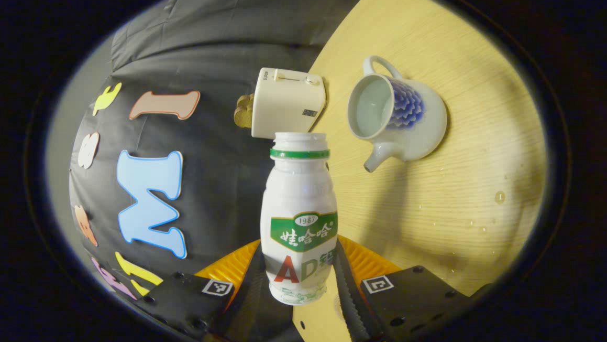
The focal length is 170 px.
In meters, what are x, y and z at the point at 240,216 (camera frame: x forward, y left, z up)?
(0.474, 0.190, -0.159)

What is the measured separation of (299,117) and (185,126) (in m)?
0.390

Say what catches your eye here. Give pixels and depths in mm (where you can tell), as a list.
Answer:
- white teapot (403, 117)
- white water bottle (299, 206)
- wooden table (482, 132)
- cream toaster (287, 103): 369 mm

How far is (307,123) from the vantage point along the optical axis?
45.2cm

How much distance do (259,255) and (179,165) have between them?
47.7 cm

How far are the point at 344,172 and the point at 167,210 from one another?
51.3 cm

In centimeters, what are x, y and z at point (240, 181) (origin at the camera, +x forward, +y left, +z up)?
(49.6, 19.3, -3.6)

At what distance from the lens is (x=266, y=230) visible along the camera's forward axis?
96mm

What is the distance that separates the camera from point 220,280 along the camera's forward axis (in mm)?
65

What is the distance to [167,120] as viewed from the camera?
0.425 metres

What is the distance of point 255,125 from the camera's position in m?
0.447

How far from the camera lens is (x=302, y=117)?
1.393 ft

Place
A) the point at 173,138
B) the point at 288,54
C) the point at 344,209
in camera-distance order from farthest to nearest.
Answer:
the point at 288,54
the point at 173,138
the point at 344,209

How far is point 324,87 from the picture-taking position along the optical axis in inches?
16.98

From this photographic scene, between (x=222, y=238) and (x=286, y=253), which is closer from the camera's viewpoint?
(x=286, y=253)

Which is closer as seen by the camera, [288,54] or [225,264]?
[225,264]

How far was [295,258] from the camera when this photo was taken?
0.304 ft

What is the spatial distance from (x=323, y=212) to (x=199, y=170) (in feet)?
1.585
